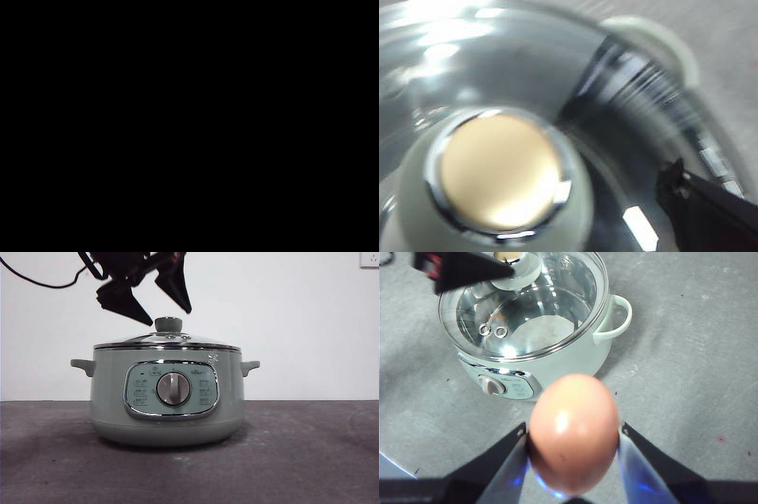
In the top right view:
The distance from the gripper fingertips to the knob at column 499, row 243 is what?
22 mm
